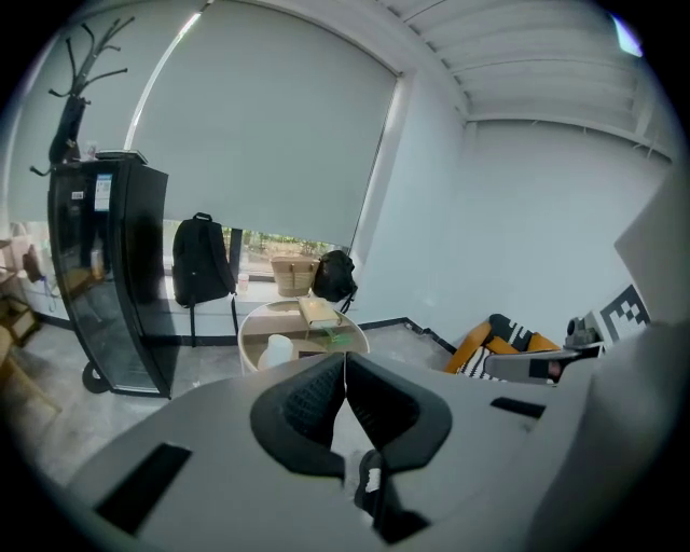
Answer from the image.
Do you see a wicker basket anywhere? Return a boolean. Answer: True
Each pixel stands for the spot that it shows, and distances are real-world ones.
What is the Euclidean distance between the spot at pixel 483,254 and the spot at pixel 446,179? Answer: 37.4 in.
